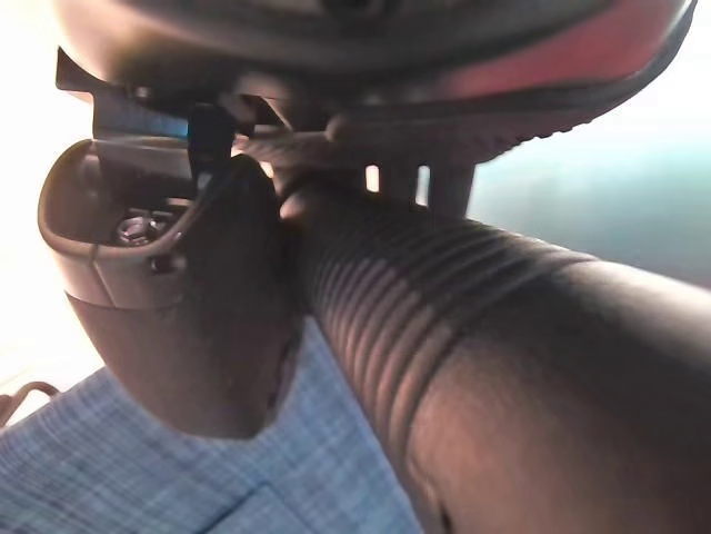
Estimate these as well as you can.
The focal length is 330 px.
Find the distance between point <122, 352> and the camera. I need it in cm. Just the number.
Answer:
6.1
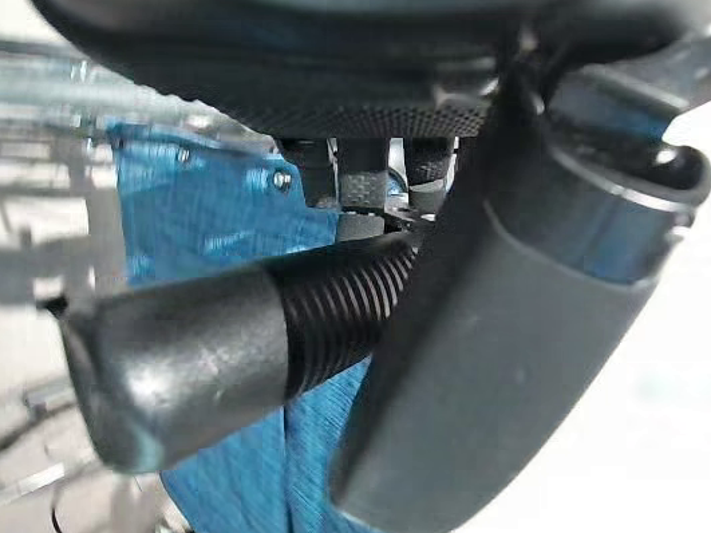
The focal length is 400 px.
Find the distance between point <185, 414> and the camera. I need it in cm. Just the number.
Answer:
7.3
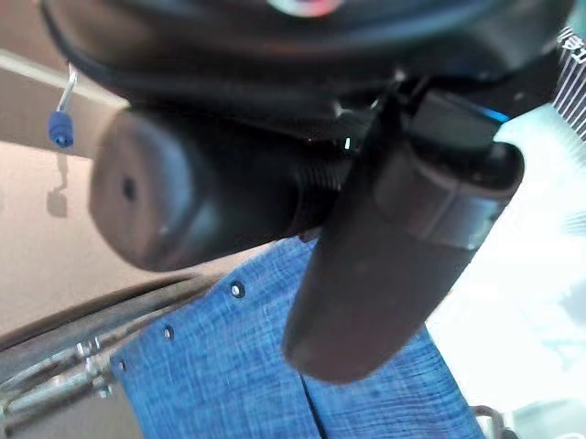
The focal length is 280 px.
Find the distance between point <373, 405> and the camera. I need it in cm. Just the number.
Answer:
15.1
